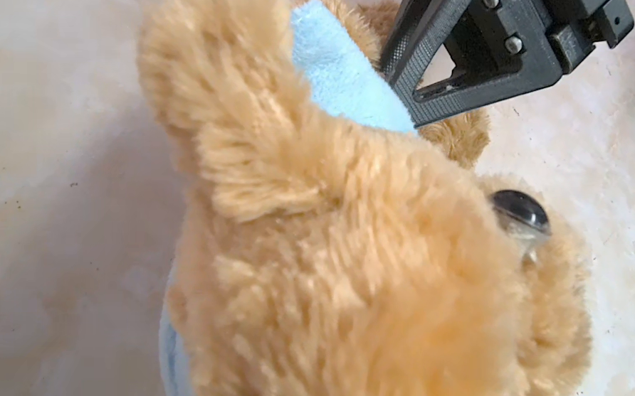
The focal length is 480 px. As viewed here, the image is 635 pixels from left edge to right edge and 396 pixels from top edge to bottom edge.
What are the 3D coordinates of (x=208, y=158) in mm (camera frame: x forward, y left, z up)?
(79, 17, 6)

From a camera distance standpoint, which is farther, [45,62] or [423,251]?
[45,62]

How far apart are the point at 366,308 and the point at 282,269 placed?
0.047 ft

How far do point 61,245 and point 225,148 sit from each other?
0.733 feet

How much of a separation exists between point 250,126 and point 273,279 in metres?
0.023

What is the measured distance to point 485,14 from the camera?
18.3 centimetres

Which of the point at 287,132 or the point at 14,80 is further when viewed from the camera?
the point at 14,80

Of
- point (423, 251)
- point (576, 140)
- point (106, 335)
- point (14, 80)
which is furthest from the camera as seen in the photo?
point (576, 140)

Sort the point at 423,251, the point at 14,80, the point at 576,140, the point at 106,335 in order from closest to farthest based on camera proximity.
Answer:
the point at 423,251
the point at 106,335
the point at 14,80
the point at 576,140

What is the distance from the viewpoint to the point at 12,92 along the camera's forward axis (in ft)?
0.992

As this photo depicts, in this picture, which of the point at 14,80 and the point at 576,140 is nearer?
the point at 14,80

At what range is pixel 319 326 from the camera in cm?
7.0

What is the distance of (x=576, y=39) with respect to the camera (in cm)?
18.2

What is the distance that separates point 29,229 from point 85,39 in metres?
0.124

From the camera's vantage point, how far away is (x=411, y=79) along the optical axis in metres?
0.181

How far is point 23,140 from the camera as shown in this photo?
29.1 centimetres

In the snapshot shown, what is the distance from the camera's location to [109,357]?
25.0cm

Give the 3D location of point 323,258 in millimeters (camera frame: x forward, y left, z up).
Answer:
(72, -2, -8)

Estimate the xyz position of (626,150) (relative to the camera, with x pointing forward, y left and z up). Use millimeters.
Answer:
(367, -262, 37)

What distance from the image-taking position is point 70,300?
0.259 meters

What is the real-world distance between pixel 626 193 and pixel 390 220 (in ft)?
1.192

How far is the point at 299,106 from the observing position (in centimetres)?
7.7
